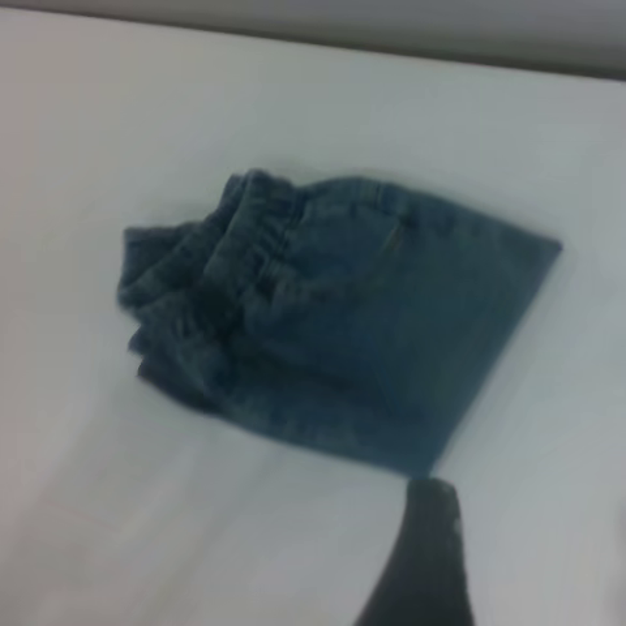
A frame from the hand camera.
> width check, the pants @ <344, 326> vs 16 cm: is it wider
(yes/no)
Yes.
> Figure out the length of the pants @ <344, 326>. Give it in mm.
301
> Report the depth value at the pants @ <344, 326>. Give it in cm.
57.6
